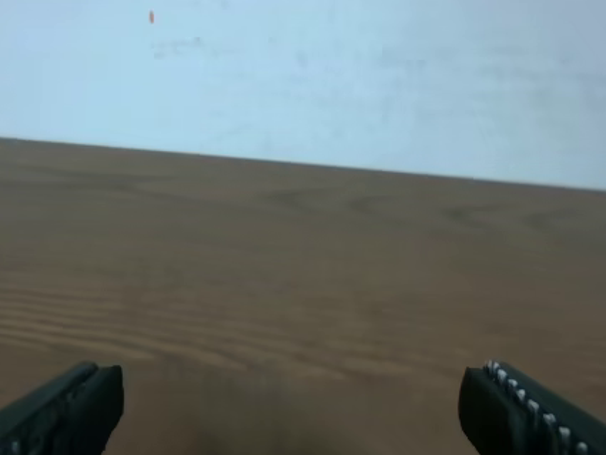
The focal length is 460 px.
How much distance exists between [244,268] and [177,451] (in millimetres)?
178

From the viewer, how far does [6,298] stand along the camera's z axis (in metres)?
0.356

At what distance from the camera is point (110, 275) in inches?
15.35

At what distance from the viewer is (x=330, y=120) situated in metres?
0.587

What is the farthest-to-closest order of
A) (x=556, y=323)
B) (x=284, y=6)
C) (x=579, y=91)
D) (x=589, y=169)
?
(x=589, y=169) → (x=579, y=91) → (x=284, y=6) → (x=556, y=323)

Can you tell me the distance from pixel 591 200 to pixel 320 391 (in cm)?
47.8

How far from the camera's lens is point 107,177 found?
54.1 centimetres

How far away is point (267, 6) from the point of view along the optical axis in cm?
52.4

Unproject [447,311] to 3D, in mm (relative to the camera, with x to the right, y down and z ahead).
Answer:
(119, 70, 387)

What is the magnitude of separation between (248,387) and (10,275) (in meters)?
0.230

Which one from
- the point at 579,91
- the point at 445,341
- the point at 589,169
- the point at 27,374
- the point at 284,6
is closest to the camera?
the point at 27,374

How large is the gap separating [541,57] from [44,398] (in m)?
0.609

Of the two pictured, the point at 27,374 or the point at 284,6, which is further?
the point at 284,6

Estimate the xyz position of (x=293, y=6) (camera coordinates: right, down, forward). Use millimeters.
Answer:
(-12, -251, 523)

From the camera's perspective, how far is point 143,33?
54.2cm

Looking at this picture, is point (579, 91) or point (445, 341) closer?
point (445, 341)

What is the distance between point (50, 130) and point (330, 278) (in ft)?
1.454

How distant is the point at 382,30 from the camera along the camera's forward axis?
1.747ft

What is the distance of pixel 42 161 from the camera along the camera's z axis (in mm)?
565

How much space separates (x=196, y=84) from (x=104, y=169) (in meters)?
0.152

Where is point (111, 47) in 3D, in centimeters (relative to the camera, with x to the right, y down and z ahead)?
(-23.1, -21.7, 55.1)

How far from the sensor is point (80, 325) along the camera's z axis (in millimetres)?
339

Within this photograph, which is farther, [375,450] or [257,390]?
[257,390]
